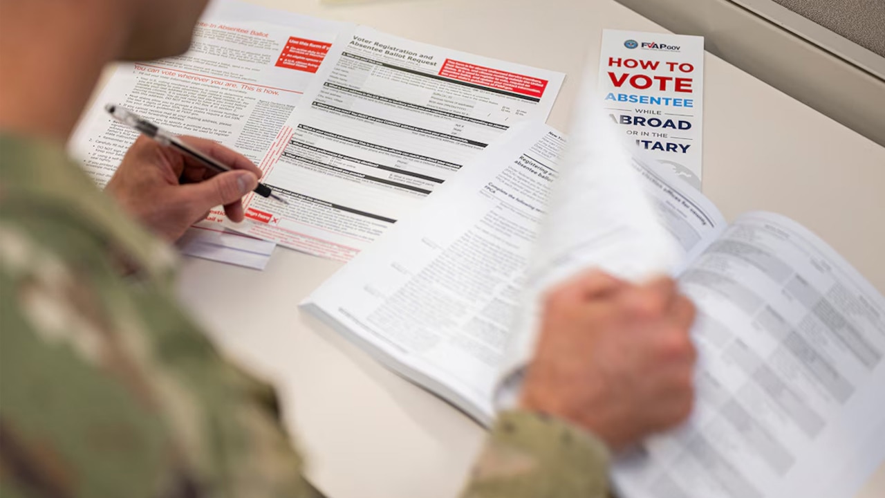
- distance from the pen near [177, 144] to point [356, 372]: 19.2 cm
- distance from point [178, 214] to point [415, 409]: 20.4 cm
- measured depth of point [356, 372]: 71.9 cm
- depth reading for the pen near [177, 144]: 76.9 cm
- point [1, 54] camera depth: 56.4 cm
